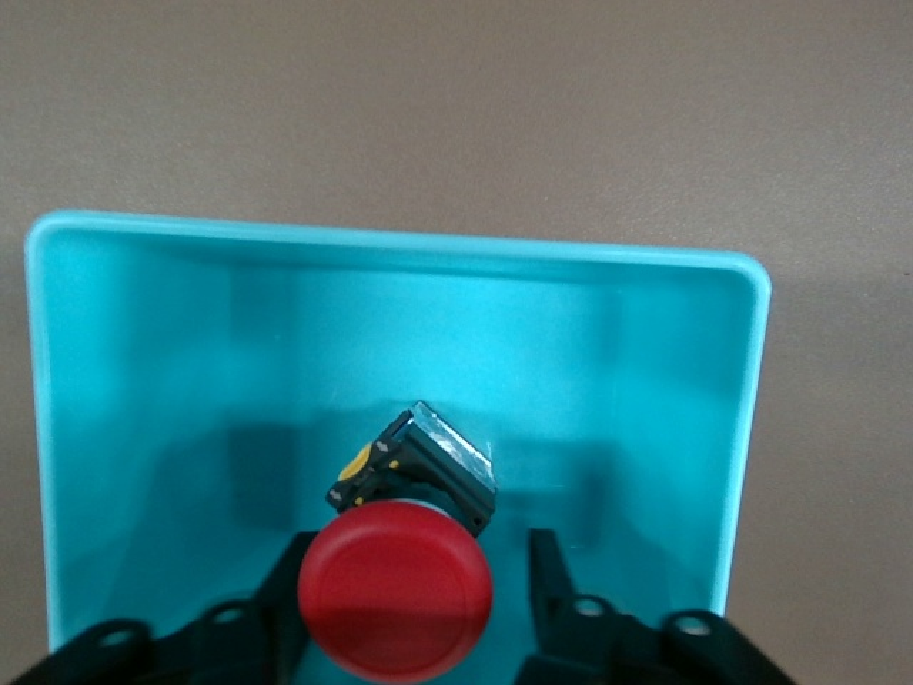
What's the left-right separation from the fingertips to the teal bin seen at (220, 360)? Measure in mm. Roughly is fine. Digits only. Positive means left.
66

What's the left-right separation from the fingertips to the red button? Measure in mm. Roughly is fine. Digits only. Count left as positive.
2

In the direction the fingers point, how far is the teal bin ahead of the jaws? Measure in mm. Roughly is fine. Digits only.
16

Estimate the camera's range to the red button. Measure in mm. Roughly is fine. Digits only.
105

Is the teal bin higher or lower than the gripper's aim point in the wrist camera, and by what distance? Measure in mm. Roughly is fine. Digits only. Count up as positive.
57

